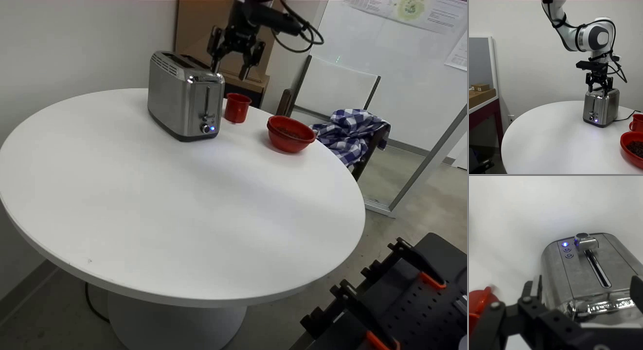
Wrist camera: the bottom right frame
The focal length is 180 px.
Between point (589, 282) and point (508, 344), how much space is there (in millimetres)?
334

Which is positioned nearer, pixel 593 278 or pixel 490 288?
pixel 593 278

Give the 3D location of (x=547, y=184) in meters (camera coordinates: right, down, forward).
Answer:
(-0.014, -0.128, 0.297)

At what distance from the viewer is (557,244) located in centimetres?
30.7

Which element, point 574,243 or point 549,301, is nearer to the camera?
point 549,301

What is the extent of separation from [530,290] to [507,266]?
23.6 centimetres

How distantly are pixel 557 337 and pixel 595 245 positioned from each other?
200 mm

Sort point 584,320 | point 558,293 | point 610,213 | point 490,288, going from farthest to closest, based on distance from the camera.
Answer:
point 490,288 → point 610,213 → point 558,293 → point 584,320

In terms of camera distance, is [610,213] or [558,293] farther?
[610,213]

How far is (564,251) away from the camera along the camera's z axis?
279 millimetres

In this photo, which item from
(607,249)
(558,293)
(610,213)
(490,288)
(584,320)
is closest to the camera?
(584,320)

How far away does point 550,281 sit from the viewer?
23.6cm

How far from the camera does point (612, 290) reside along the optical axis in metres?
0.195

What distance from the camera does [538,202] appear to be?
30.8 centimetres

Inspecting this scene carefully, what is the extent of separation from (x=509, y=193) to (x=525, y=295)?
0.745 feet

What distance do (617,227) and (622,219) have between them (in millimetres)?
15

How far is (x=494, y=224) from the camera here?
1.044ft

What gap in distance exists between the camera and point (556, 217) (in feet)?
1.053

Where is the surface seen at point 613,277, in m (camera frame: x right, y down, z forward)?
(0.066, 0.016, 0.212)

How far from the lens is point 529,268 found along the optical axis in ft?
1.185

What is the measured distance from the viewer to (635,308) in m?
0.184

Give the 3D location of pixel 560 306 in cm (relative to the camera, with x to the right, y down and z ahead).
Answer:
(0.4, 4.6, 19.3)

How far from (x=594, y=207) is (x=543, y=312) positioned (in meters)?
0.261
